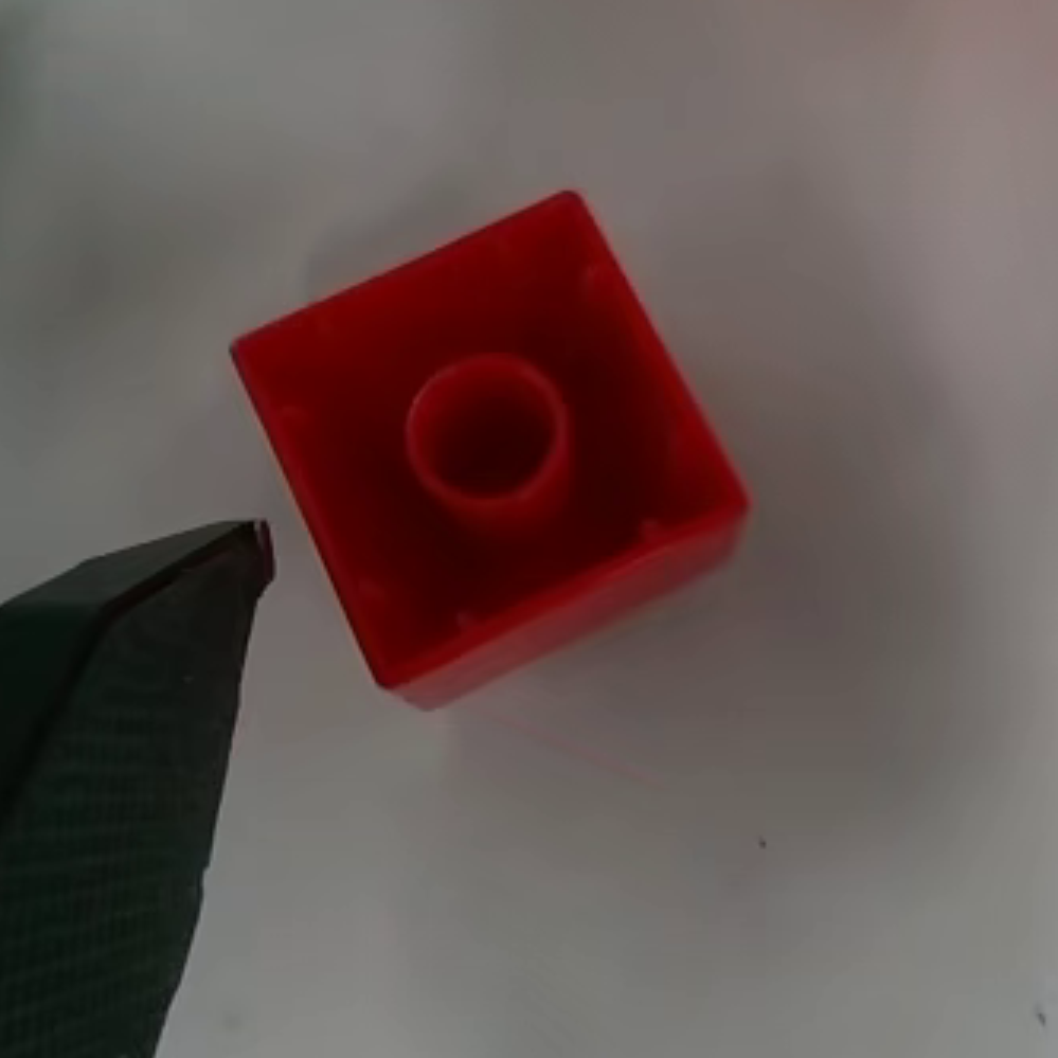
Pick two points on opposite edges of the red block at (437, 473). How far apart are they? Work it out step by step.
Physical span ≈ 3.2 cm
Opposite edges: (312, 536), (667, 358)
Span in pixels = √((667 - 312)² + (536 - 358)²) = 397 px
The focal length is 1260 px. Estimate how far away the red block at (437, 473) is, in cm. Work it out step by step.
Distance = focal length · physical span / span in pixels = 1260 · 3.2 / 397 = 10.2 cm
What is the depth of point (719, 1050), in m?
0.114
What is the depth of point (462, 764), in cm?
11.7
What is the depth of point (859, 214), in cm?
13.7
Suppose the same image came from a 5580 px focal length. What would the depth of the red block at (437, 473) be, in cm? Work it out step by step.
Distance = focal length · physical span / span in pixels = 5580 · 3.2 / 397 = 45.0 cm
